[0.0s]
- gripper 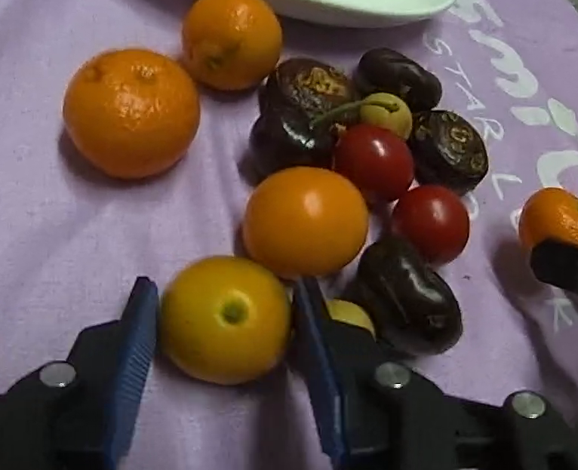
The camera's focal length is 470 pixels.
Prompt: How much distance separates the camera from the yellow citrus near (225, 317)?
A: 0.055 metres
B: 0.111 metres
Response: B

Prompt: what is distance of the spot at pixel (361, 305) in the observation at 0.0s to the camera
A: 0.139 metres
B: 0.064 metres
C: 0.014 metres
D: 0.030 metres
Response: A

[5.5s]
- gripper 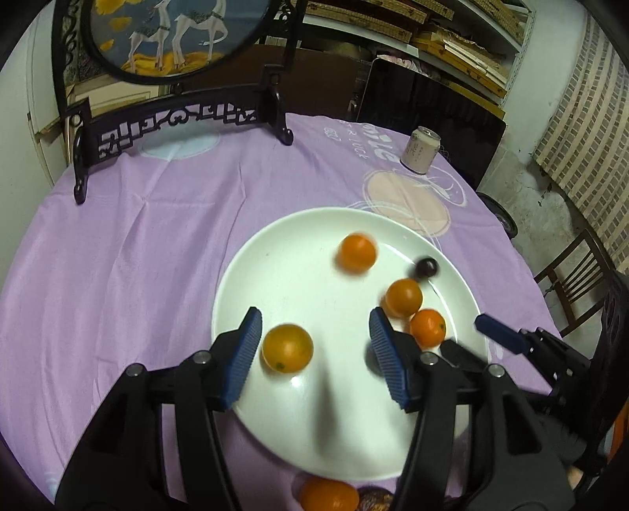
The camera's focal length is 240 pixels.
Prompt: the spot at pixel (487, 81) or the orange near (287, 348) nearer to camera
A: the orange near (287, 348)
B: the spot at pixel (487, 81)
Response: A

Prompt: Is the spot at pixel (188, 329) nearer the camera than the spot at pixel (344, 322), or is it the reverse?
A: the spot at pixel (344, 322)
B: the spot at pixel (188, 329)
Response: B

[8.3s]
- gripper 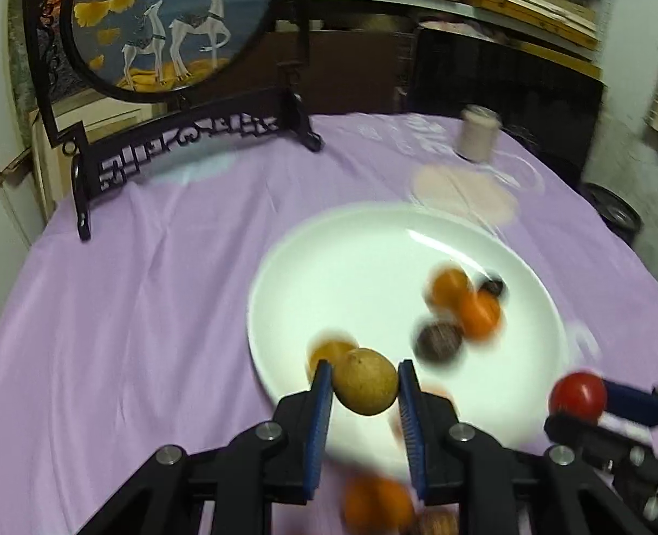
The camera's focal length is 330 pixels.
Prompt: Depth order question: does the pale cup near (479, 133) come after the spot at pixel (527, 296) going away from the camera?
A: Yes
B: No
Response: A

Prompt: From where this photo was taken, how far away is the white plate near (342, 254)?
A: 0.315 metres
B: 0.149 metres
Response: A

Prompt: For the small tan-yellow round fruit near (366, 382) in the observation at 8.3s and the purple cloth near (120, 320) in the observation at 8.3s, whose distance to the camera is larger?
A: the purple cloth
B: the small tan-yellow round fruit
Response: A

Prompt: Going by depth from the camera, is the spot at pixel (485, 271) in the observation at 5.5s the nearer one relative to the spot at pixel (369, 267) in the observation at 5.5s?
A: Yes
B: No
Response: B

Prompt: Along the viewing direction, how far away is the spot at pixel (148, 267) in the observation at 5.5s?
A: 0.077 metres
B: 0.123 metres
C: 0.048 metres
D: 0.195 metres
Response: D

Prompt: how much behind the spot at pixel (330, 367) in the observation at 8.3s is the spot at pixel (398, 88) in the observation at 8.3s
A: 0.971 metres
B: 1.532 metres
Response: A

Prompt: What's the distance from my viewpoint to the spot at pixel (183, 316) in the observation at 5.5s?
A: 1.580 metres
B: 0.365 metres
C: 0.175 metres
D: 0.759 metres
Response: C

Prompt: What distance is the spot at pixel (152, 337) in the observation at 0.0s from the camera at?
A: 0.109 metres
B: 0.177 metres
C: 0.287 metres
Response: A

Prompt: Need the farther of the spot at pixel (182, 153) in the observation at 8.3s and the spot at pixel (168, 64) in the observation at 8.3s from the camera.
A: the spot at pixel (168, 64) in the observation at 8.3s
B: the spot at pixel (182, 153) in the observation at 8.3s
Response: B

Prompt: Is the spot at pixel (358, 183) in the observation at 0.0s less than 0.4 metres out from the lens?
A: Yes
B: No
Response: A

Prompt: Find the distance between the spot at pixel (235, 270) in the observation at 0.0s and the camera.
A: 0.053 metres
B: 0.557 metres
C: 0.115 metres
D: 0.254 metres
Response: C

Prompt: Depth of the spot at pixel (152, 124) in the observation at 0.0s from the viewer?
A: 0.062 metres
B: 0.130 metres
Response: B

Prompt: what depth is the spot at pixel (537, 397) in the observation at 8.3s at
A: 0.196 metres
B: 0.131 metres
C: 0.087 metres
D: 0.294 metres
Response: A

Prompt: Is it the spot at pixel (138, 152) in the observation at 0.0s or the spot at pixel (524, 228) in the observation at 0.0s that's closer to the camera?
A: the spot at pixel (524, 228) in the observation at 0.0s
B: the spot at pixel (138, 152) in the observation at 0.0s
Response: B

